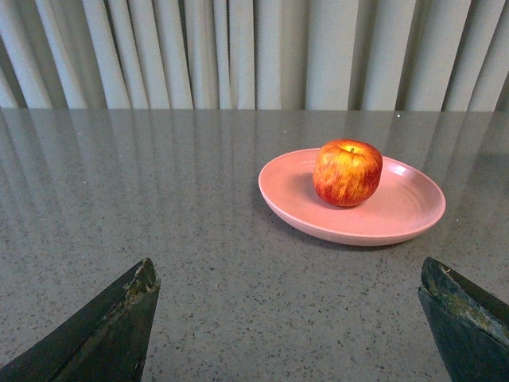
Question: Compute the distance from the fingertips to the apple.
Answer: 22.4 centimeters

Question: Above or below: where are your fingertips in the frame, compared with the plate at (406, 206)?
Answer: below

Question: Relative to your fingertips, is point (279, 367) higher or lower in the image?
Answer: lower

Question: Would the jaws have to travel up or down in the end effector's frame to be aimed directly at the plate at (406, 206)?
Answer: down

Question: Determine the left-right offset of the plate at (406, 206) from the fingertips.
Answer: 15.7 centimeters to the right

